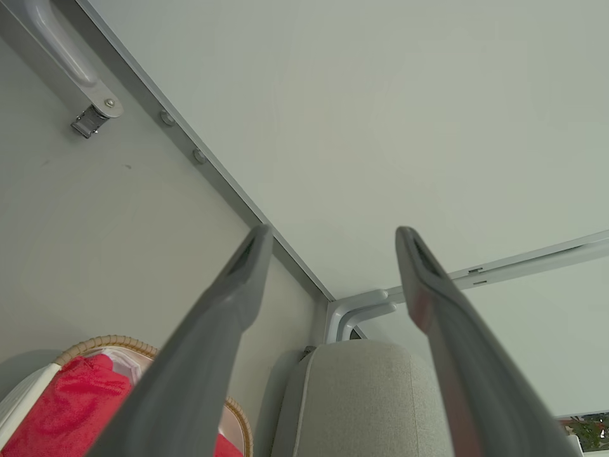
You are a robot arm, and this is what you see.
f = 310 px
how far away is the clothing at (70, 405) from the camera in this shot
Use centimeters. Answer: 29.1 cm
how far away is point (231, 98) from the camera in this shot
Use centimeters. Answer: 58.6 cm
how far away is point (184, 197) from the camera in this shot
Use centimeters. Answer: 68.2 cm
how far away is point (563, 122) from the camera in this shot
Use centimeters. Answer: 49.8 cm
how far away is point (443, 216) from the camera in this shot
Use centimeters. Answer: 67.4 cm
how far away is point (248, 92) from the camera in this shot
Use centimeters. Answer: 57.3 cm
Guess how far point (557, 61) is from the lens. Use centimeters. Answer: 44.1 cm
